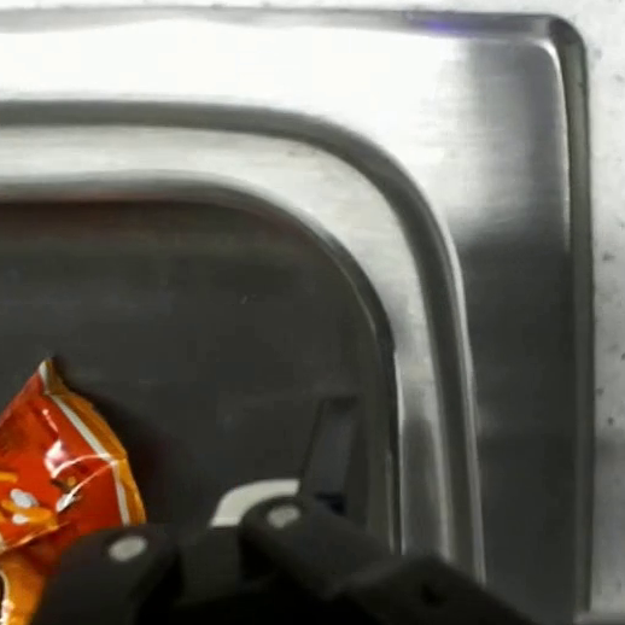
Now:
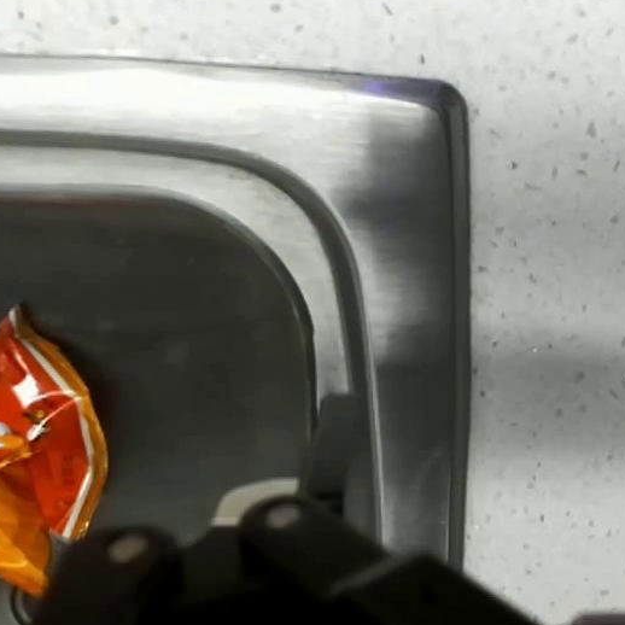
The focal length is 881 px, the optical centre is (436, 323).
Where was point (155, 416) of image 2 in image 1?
[202, 485]
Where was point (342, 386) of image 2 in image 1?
[430, 416]
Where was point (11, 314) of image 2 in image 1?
[42, 367]
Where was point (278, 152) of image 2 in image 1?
[349, 113]
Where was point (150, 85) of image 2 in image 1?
[193, 38]
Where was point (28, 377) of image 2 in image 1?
[59, 439]
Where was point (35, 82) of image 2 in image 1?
[56, 41]
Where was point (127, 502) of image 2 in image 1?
hidden
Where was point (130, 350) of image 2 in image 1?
[175, 407]
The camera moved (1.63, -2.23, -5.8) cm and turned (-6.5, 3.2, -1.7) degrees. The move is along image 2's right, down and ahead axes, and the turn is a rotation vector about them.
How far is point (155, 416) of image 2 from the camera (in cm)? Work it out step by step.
Match in image 1: (202, 485)
Lens distortion: small
Corrected for the turn = (202, 485) rotated by (6.5, -3.2, 1.7) degrees = (149, 377)
Disparity in y = 377 - 416 = -39 px
Pixels from centre = 377 - 323 = 54 px
Depth = (focal length · move down - pixels from centre · move ahead) / disparity = (881 · (-2.23) - 54 · (-5.8)) / (-39) = (-1964.63 - (-313.2)) / (-39) = -1651.43 / (-39) = 42.3 cm
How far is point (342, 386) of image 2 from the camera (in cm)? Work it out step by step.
Match in image 1: (430, 416)
Lens distortion: small
Corrected for the turn = (430, 416) rotated by (6.5, -3.2, 1.7) degrees = (380, 315)
Disparity in y = 315 - 386 = -71 px
Pixels from centre = 315 - 323 = -8 px
Depth = (focal length · move down - pixels from centre · move ahead) / disparity = (881 · (-2.23) - (-8) · (-5.8)) / (-71) = (-1964.63 - 46.4) / (-71) = -2011.03 / (-71) = 28.3 cm
